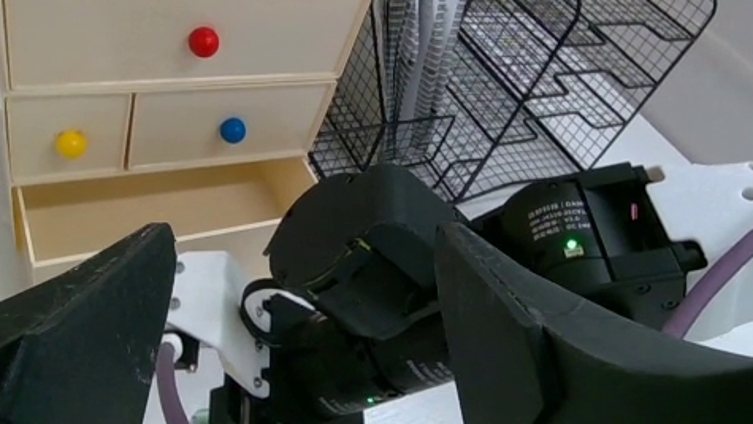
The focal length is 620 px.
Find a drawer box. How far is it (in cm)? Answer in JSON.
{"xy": [95, 119], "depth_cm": 40.3}
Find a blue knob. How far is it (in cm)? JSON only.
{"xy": [233, 127], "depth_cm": 45.3}
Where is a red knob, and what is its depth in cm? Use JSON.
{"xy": [202, 38], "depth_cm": 38.0}
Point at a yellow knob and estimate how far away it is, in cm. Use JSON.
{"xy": [72, 143], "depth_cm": 40.0}
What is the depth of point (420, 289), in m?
0.257
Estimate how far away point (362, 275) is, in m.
0.252
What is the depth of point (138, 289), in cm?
12.2
